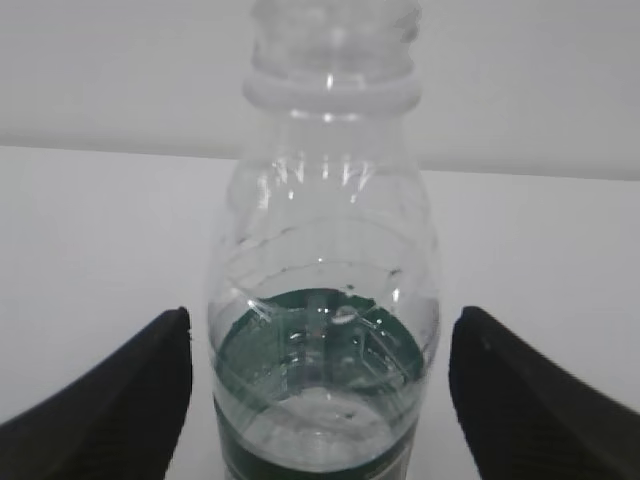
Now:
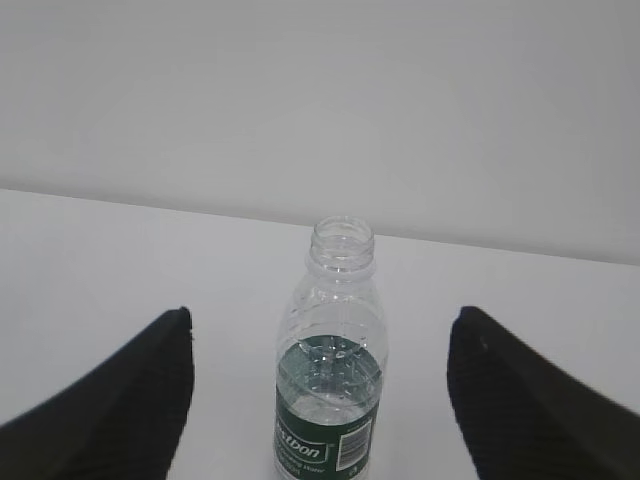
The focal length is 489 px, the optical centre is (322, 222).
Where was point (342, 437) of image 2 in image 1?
out of view
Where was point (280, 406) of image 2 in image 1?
[226, 438]
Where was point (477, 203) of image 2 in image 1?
[503, 117]
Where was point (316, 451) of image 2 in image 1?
out of view
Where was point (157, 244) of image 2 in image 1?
[69, 193]
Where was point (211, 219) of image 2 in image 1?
[149, 160]
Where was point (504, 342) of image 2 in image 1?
on the gripper
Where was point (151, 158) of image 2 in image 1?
[62, 83]
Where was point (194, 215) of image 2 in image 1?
[126, 156]
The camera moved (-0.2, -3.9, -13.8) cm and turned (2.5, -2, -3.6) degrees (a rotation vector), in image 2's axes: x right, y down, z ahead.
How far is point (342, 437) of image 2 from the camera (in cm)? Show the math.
Match in image 1: out of view, so can't triangulate
Depth ≈ 25.0 cm
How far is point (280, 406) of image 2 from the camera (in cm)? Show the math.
Match in image 1: (226, 438)
Lens distortion: small
Corrected for the turn = (226, 438) rotated by (-2.5, 2, 3.6) degrees = (228, 456)
Shift in x = 228 − 280 = -52 px
Pixels from centre = 228 − 322 = -94 px
Depth = (focal length × move right − pixels from centre × move ahead) / shift = (489 × (-0.2) − (-94) × (-13.8)) / (-52) = (-97.8 − 1297.2) / (-52) = -1395 / (-52) = 26.8 cm
